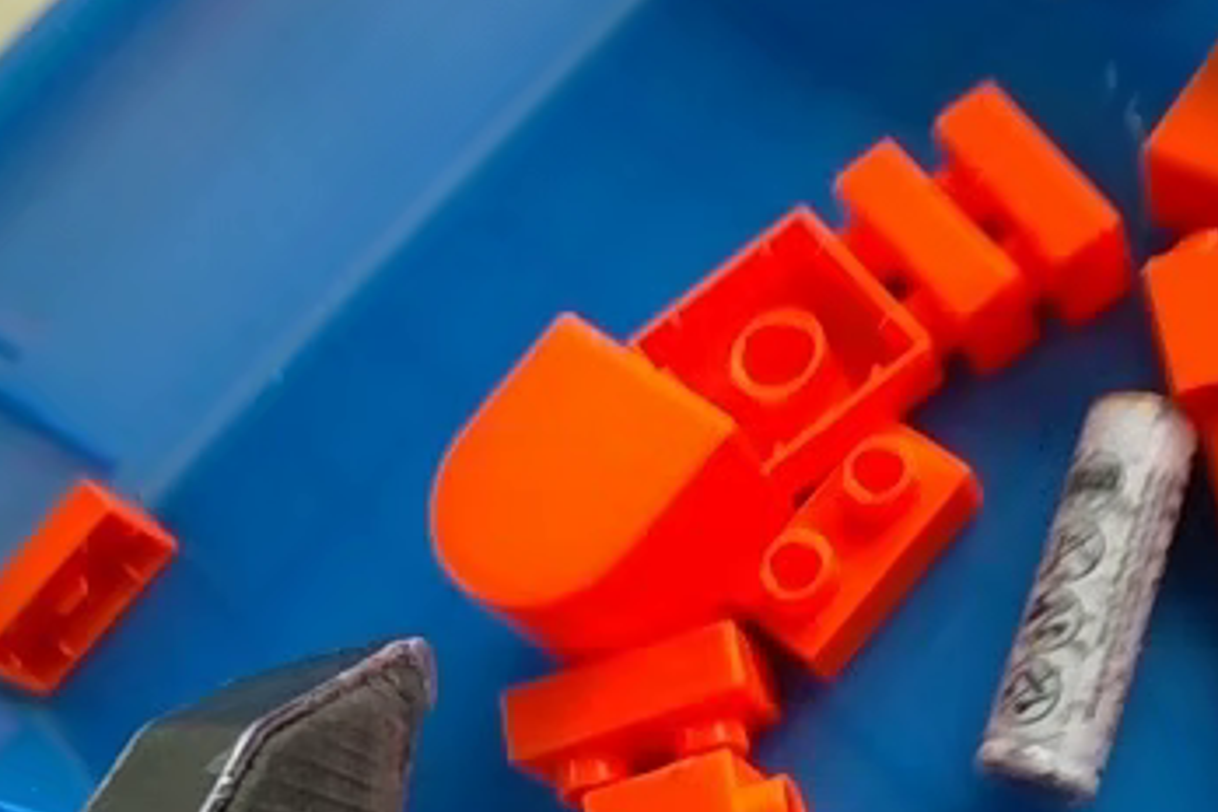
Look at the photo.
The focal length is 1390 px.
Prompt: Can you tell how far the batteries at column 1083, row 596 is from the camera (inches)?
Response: 6.0 in

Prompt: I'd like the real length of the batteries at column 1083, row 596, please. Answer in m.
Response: 0.048 m

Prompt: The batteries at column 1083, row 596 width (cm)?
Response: 1.3 cm

